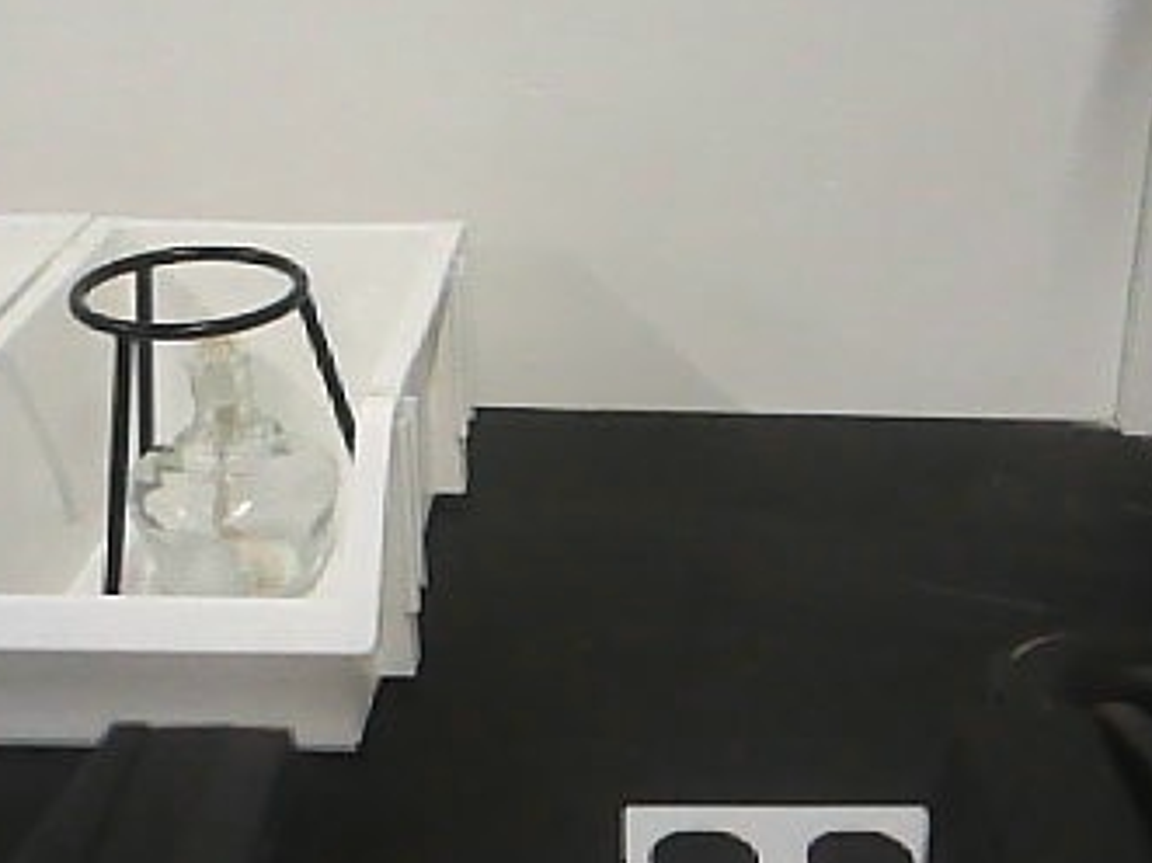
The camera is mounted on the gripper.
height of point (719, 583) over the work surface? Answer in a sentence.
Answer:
Its height is 0.0 cm.
